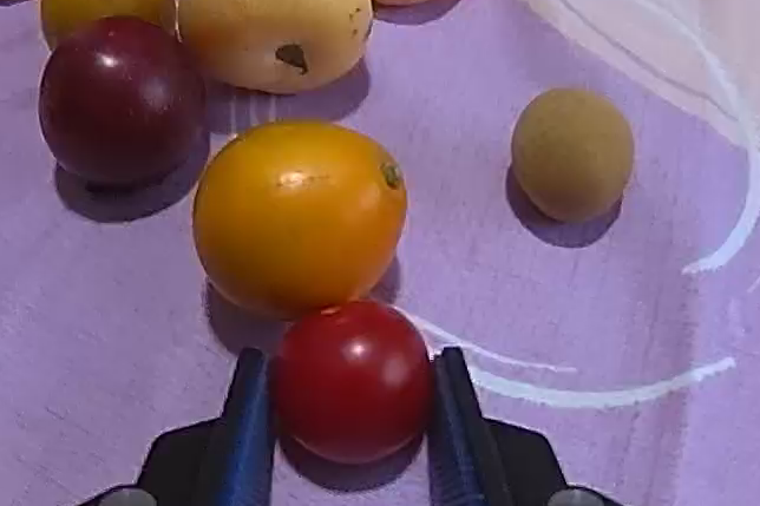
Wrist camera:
In a list sorted by decreasing x-coordinate, would an object exactly at the image centre come after or before the matte tan ball? -> after
After a 90-degree clockwise rotation of the image, is the small shiny red tomato at column 352, row 382 positioned below or above the matte tan ball? -> above
